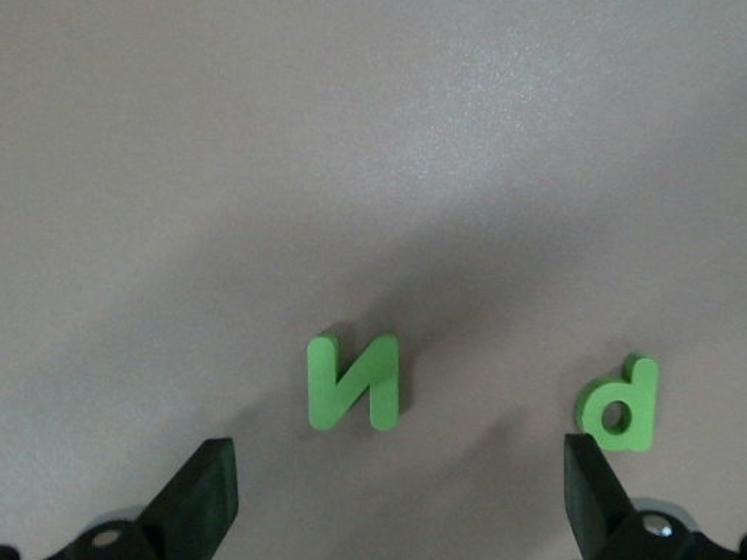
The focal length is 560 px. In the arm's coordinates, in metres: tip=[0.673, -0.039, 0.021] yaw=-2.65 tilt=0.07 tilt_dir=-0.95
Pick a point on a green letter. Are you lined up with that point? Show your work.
Green letter: at (374, 372)
Going straight down, the gripper lands at: (406, 411)
Error right in the image ≈ -0.010 m
Error up in the image ≈ 0.015 m
Image right, in the arm's axes = (cos(yaw), sin(yaw)) = (cos(-2.65), sin(-2.65)) = (-0.882, -0.472)
Image up, in the arm's axes = (-sin(yaw), cos(yaw)) = (0.472, -0.882)
Move = error right × image right + error up × image up = -0.010 × (-0.882, -0.472) + 0.015 × (0.472, -0.882) = (0.016, -0.009) m
New position = tip + move = (0.673, -0.039) + (0.016, -0.009) = (0.689, -0.048) m
Distance to move = √(0.016² + (-0.009)²) = 0.018 m
Lined up (within 0.02 m)? 0.018 < 0.02, so yes
